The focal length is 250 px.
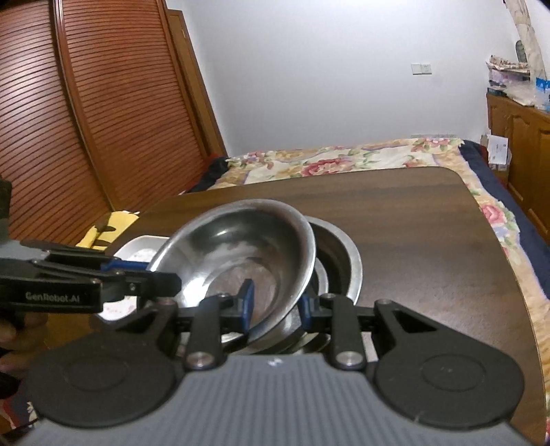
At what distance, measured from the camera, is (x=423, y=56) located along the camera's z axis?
1.414m

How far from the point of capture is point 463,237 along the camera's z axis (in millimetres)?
223

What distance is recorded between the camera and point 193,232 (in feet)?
0.630

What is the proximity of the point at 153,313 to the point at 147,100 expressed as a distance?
1.319 m

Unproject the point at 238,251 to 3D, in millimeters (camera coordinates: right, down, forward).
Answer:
(-29, 20, 192)

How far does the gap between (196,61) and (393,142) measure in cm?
201.8

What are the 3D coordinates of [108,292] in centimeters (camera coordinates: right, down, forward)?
(-10.7, 4.3, 13.2)

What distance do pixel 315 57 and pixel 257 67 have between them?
1.707 feet

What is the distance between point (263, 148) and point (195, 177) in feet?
3.743

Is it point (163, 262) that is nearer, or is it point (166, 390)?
point (166, 390)

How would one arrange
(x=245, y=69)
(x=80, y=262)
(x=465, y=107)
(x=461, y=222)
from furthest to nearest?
(x=245, y=69) → (x=465, y=107) → (x=461, y=222) → (x=80, y=262)

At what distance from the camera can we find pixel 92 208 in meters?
0.848

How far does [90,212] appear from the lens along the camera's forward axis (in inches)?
32.86

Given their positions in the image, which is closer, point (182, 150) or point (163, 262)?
point (163, 262)

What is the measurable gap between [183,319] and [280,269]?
8.2cm

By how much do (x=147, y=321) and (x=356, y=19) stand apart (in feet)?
7.384

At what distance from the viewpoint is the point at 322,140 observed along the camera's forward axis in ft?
7.063

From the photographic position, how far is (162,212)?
0.538m

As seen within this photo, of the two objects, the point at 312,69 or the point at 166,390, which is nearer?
the point at 166,390

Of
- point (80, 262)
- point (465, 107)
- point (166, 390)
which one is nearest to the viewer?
point (166, 390)

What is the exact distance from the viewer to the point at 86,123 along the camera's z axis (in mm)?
756

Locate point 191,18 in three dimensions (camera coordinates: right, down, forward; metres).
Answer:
(-0.849, -2.053, 1.775)

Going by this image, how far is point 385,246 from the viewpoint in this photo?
0.255 meters
